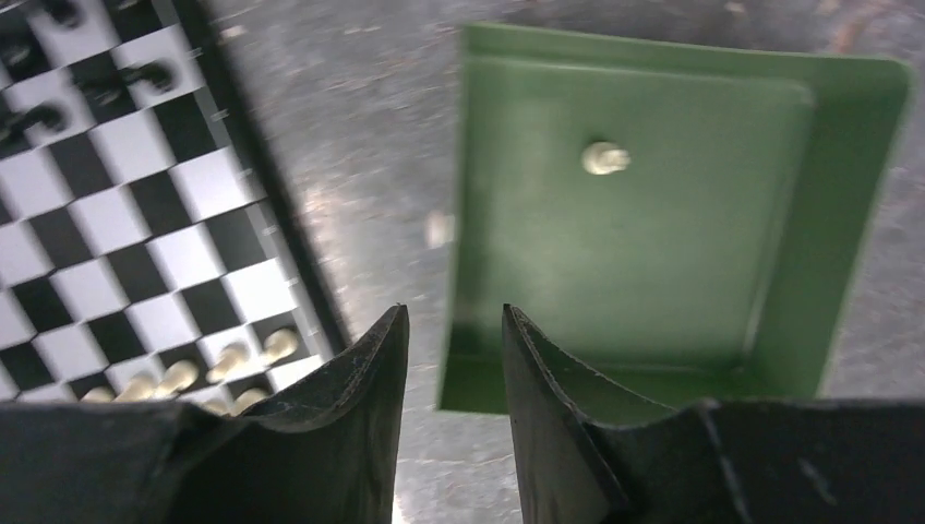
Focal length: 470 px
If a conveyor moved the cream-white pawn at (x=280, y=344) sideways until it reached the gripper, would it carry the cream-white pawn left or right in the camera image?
right
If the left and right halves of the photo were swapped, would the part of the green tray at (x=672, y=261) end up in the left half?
yes
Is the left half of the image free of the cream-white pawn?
no
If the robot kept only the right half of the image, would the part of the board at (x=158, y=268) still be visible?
no
